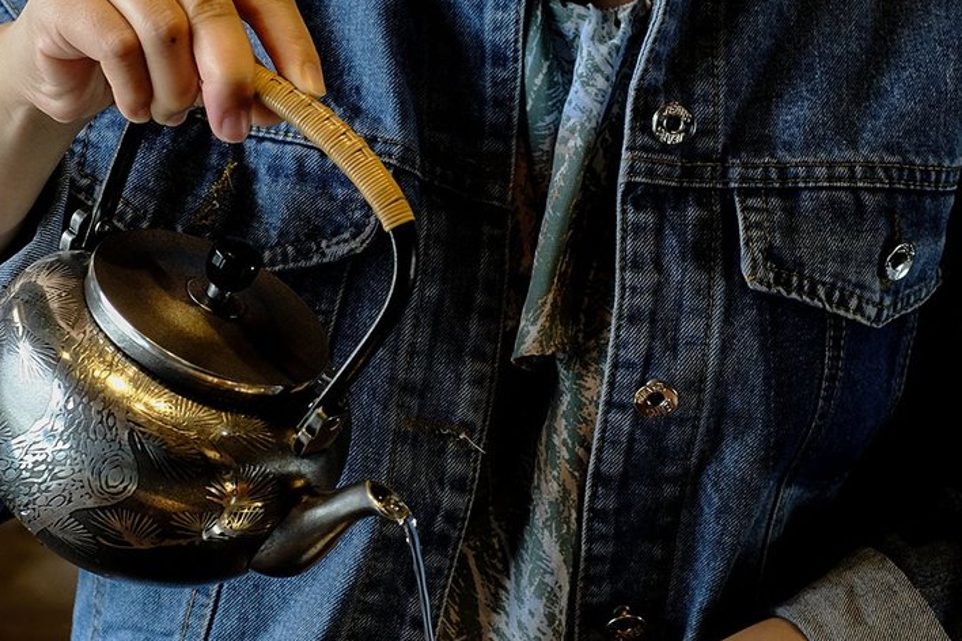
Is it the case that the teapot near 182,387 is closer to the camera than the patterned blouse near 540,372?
yes
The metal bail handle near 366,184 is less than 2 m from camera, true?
yes
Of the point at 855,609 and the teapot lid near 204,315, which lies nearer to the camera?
the teapot lid near 204,315
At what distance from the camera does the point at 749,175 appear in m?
about 1.015 m
